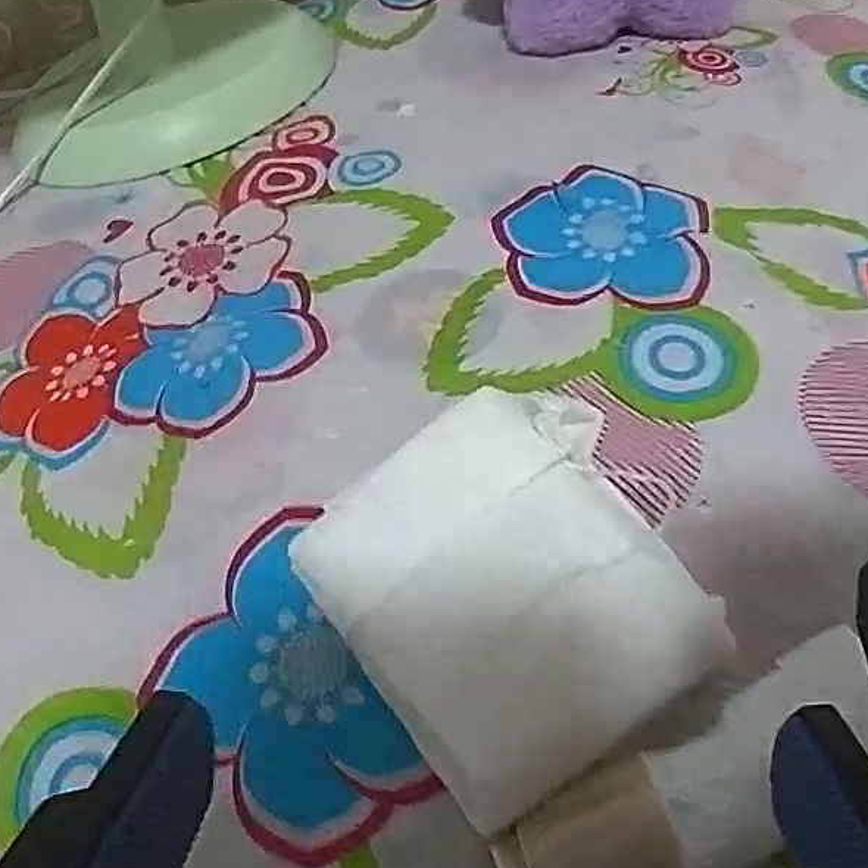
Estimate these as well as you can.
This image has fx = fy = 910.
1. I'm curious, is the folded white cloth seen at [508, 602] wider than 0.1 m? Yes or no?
no
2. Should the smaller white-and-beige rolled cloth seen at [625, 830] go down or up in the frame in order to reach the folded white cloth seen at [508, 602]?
up
